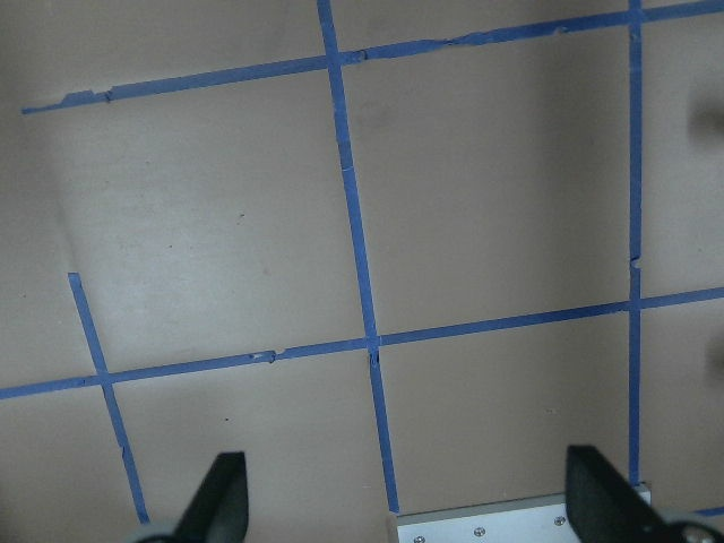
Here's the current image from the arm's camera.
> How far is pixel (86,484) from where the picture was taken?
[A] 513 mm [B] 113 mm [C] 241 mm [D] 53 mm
[A] 513 mm
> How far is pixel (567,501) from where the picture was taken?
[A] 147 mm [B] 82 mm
[A] 147 mm
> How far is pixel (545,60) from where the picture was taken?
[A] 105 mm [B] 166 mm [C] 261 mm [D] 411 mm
[D] 411 mm
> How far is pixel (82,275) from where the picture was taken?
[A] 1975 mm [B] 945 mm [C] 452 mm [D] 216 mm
[C] 452 mm
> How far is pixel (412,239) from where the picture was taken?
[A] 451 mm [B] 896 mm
[A] 451 mm
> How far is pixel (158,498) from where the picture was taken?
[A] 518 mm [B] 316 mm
[A] 518 mm
